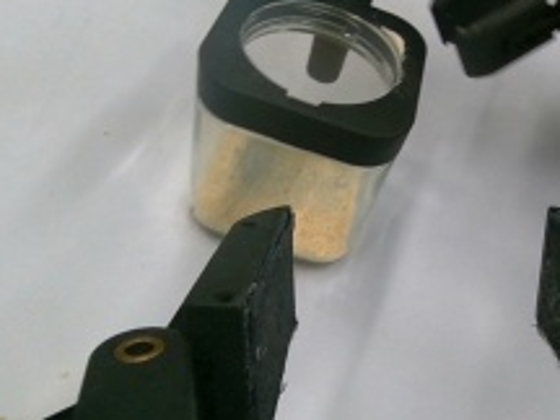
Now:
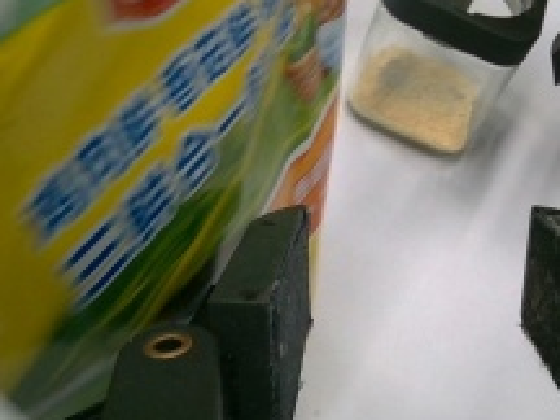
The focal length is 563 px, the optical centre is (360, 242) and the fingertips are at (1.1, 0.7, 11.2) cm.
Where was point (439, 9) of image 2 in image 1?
[272, 105]
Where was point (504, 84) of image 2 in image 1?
[379, 182]
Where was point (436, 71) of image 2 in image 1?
[290, 175]
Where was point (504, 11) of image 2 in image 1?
[369, 90]
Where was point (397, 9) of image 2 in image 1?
[220, 107]
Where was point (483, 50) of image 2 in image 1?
[342, 151]
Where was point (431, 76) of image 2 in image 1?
[285, 181]
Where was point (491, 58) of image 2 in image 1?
[354, 160]
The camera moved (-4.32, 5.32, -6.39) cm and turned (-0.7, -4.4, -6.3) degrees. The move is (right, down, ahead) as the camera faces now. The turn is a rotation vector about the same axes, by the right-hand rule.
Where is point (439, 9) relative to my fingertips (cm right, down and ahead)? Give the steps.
Same point in image 1: (272, 105)
Lens distortion: small
With the camera's turn undone = (272, 105) rotated by (0.7, 4.4, 6.3) degrees = (331, 92)
Parallax in x = 331 - 439 = -108 px
Pixels from centre = 331 - 360 = -29 px
Depth = (focal length * move right - pixels from centre * move ahead) / parallax = (563 * (-4.32) - (-29) * (-6.39)) / (-108) = (-2432.16 - 185.31) / (-108) = -2617.47 / (-108) = 24.2 cm
Right of the camera = (x - centre x) * depth / focal length = (439 - 360) * 24.2 / 563 = 3.4 cm
Down from the camera = (y - centre y) * depth / focal length = (9 - 242) * 24.2 / 563 = -10.0 cm
From the fingertips = (right, down, depth) - fingertips = (3.4, -10.0, 24.2) - (1.1, 0.7, 11.2) = (2.3, -10.7, 13.0) cm
Is that point where the fingertips would close? no
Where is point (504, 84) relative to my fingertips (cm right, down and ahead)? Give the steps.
Same point in image 1: (379, 182)
Lens distortion: small
With the camera's turn undone = (379, 182) rotated by (0.7, 4.4, 6.3) degrees = (429, 180)
Parallax in y = 180 - 84 = 96 px
Pixels from centre = 180 - 242 = -62 px
Depth = (focal length * move down - pixels from centre * move ahead) / parallax = (563 * 5.32 - (-62) * (-6.39)) / 96 = (2995.16 - 396.18) / 96 = 2598.98 / 96 = 27.1 cm
Right of the camera = (x - centre x) * depth / focal length = (504 - 360) * 27.1 / 563 = 6.9 cm
Down from the camera = (y - centre y) * depth / focal length = (84 - 242) * 27.1 / 563 = -7.6 cm
From the fingertips = (right, down, depth) - fingertips = (6.9, -7.6, 27.1) - (1.1, 0.7, 11.2) = (5.8, -8.3, 15.9) cm
Is that point where the fingertips would close? no
